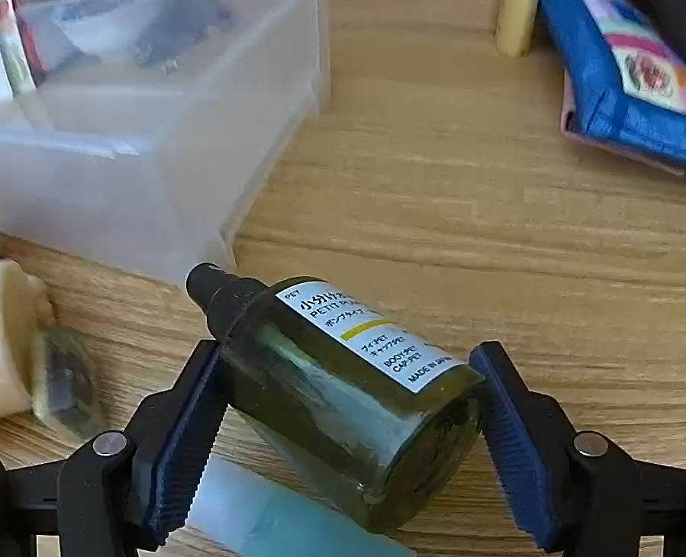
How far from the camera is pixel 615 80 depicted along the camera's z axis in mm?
180

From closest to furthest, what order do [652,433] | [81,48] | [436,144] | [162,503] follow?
[162,503] → [652,433] → [436,144] → [81,48]

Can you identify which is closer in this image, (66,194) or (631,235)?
(66,194)

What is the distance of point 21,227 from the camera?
194mm

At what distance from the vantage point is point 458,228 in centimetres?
20.1

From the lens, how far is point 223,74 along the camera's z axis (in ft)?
0.473

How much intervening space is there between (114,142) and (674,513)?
16.1 centimetres

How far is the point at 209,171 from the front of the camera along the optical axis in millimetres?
154

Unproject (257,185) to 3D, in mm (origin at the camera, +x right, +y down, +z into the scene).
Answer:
(-37, -40, 200)

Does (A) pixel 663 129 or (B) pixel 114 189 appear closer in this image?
(B) pixel 114 189

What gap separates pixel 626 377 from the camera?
0.495ft

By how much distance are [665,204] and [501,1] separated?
0.618 feet

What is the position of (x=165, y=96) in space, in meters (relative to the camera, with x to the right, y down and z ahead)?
(-0.118, -0.118, 0.278)

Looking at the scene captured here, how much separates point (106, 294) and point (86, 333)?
0.021m

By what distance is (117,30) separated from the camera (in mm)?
260

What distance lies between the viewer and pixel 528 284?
180 millimetres

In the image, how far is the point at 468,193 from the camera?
0.215 metres

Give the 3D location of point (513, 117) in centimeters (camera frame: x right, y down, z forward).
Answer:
(10.2, -9.4, 25.6)

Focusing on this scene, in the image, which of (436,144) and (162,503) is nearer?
(162,503)

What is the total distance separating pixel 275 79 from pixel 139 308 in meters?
0.112

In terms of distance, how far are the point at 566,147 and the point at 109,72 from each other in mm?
323

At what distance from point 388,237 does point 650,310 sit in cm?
11.9

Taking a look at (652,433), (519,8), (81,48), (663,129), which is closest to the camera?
(652,433)
